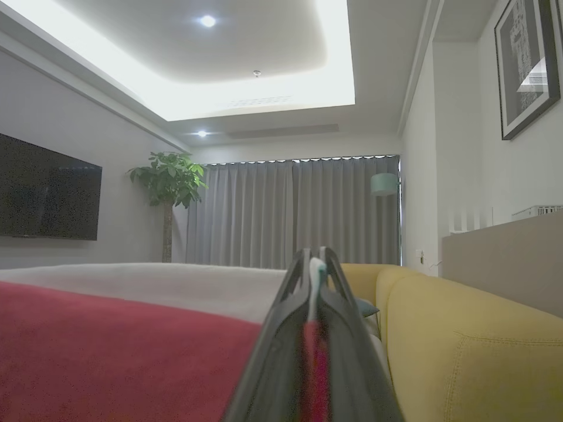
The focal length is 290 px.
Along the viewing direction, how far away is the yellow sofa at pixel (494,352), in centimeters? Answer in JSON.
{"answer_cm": 40.1}

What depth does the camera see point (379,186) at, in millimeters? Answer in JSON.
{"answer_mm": 3232}

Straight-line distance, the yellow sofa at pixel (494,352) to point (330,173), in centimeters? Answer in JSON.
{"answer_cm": 367.5}

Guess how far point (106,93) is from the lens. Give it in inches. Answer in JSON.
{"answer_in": 126.5}

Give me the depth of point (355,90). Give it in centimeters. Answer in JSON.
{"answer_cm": 295.6}

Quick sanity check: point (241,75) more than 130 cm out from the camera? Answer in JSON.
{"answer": true}

